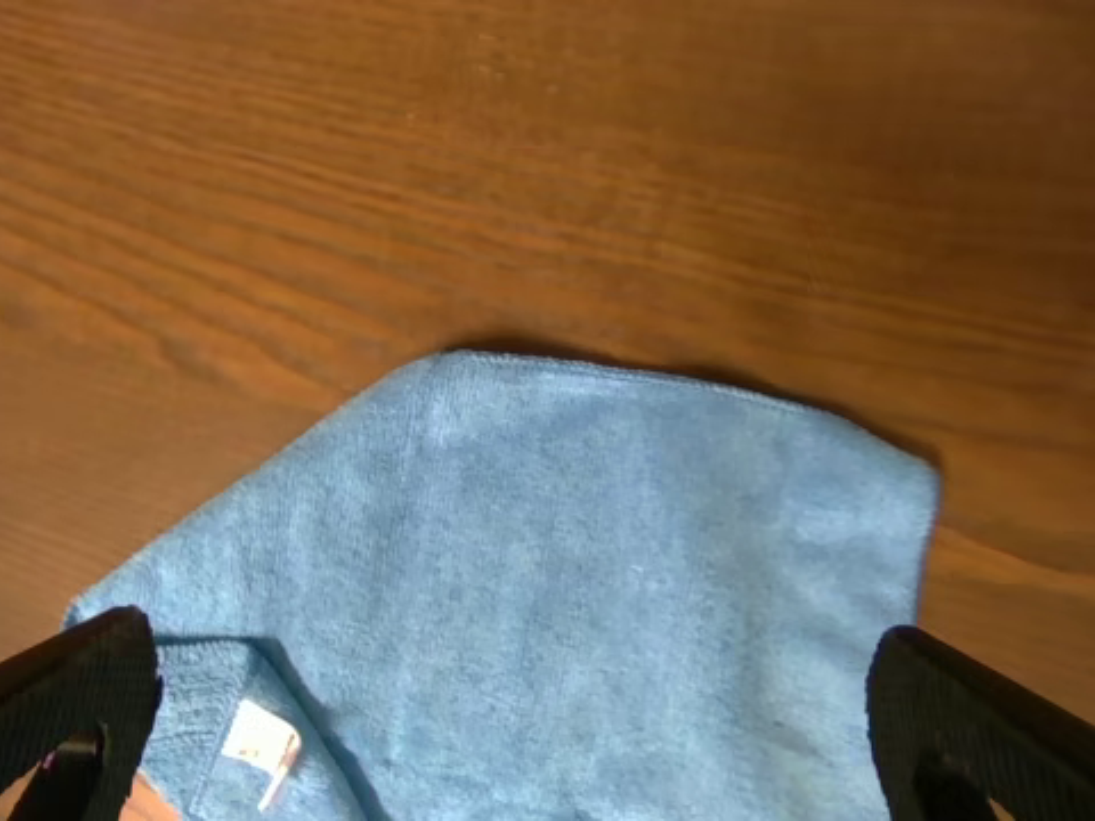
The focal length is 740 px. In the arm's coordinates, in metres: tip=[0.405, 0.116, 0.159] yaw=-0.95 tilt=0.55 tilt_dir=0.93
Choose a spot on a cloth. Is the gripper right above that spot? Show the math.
Cloth: pixel (553, 582)
Going straight down, the gripper lands at: (597, 551)
Gap right in the picture ≈ -0.015 m
Gap up in the picture ≈ -0.012 m
Picture right, in the arm's axes = (cos(yaw), sin(yaw)) = (cos(-0.95), sin(-0.95)) = (0.582, -0.813)
Picture up, in the arm's axes = (-sin(yaw), cos(yaw)) = (0.813, 0.582)
Move = gap right × picture right + gap up × picture up = -0.015 × (0.582, -0.813) + (-0.012) × (0.813, 0.582) = (-0.018, 0.005) m
Goal = tip + move = (0.405, 0.116) + (-0.018, 0.005) = (0.387, 0.121) m
Length of the move = √((-0.018)² + 0.005²) = 0.019 m
Lined up (within 0.02 m)? 0.019 < 0.02, so yes
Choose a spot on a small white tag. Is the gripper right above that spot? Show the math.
Small white tag: pixel (265, 742)
Going straight down, the gripper lands at: (597, 551)
Gap right in the picture ≈ -0.115 m
Gap up in the picture ≈ -0.069 m
Picture right, in the arm's axes = (cos(yaw), sin(yaw)) = (cos(-0.95), sin(-0.95)) = (0.582, -0.813)
Picture up, in the arm's axes = (-sin(yaw), cos(yaw)) = (0.813, 0.582)
Move = gap right × picture right + gap up × picture up = -0.115 × (0.582, -0.813) + (-0.069) × (0.813, 0.582) = (-0.123, 0.053) m
Goal = tip + move = (0.405, 0.116) + (-0.123, 0.053) = (0.282, 0.169) m
Length of the move = √((-0.123)² + 0.053²) = 0.134 m
Lined up (within 0.02 m)? 0.134 ≥ 0.02, so no
